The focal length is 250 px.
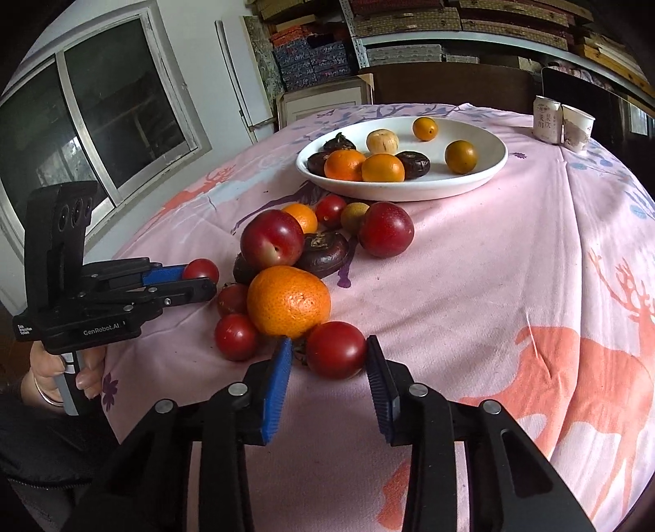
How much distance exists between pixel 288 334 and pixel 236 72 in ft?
5.456

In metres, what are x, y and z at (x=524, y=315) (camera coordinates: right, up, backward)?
(0.114, -0.021, -0.114)

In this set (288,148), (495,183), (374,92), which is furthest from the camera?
(374,92)

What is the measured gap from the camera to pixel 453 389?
0.329 ft

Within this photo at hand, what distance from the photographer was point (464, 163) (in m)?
0.211

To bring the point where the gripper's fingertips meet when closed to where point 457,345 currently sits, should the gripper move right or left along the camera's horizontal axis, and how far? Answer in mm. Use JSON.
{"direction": "right", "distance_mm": 66}

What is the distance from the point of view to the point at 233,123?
1.223 meters

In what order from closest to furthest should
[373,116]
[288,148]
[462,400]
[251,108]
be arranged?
1. [462,400]
2. [288,148]
3. [373,116]
4. [251,108]

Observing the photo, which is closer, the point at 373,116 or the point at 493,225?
the point at 493,225

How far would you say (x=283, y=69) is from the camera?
123.2 cm

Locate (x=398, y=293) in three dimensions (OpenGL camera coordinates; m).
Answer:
(0.043, -0.009, -0.156)

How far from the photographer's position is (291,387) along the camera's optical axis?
4.87 inches

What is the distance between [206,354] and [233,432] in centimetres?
11.1

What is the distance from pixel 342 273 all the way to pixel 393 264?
0.036 metres

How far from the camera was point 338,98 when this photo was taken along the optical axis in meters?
1.126

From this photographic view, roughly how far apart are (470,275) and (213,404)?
0.159m

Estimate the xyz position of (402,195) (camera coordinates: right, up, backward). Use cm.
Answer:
(6.1, 6.9, -19.6)

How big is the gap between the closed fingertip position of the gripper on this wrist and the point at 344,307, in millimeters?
35

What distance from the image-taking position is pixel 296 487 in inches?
3.25

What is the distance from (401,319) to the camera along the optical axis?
5.52 inches

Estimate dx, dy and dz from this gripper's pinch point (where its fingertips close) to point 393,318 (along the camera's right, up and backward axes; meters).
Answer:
(0.036, 0.013, -0.014)

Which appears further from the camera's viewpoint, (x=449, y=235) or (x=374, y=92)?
(x=374, y=92)

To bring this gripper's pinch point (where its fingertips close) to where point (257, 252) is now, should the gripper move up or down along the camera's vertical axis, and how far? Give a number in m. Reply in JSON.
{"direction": "up", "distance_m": 0.052}

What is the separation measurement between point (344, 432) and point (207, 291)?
0.136 metres

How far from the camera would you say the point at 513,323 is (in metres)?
0.114

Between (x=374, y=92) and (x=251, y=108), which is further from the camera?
(x=251, y=108)

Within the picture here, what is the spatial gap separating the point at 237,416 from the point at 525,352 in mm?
135
